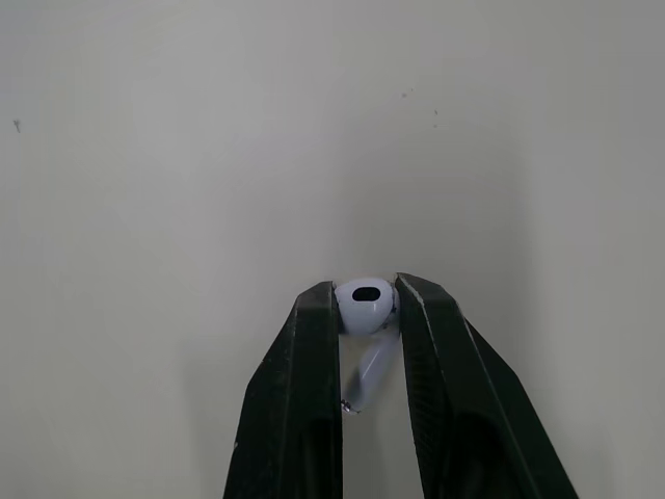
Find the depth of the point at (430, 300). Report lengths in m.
0.079 m
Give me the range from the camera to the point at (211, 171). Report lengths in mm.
105 mm
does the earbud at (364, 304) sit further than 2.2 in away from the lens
yes
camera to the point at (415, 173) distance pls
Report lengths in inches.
4.2 in
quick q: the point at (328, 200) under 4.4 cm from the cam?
no
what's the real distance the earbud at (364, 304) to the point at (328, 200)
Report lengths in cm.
3.1 cm
